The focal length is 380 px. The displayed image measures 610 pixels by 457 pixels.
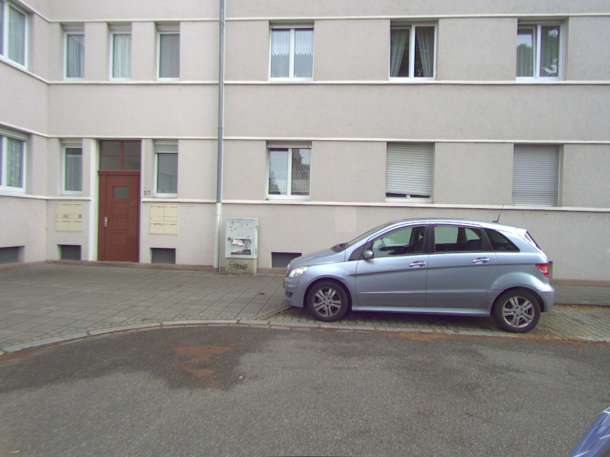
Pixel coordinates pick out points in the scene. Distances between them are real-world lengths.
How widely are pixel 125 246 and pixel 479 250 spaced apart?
8.93 meters

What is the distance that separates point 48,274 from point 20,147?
11.6 feet

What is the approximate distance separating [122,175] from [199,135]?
95.1 inches

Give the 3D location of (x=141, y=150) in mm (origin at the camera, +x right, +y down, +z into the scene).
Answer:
(-4335, -1994, 10117)

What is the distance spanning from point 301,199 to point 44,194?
696 cm

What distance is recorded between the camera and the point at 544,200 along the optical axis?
9.29m

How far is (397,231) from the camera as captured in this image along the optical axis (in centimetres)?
570

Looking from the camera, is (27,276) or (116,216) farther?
(116,216)

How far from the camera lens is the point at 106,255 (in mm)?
10476

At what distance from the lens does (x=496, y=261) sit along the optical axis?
544cm

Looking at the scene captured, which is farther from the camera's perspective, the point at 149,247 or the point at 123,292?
the point at 149,247

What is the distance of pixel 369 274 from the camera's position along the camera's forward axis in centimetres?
568

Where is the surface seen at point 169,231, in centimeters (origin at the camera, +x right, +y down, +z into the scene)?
(-360, 8, 1010)

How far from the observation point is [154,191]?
407 inches

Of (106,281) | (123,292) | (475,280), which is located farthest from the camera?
(106,281)

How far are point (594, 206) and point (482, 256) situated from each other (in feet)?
18.9

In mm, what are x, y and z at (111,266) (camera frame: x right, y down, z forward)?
(-5178, 965, 10219)

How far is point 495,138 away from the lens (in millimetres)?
9262

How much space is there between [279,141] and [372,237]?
5.02 metres

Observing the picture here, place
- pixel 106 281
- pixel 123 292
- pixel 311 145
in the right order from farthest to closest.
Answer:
1. pixel 311 145
2. pixel 106 281
3. pixel 123 292

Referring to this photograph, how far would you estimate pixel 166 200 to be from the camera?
33.0 ft

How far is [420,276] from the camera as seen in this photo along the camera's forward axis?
18.4 ft
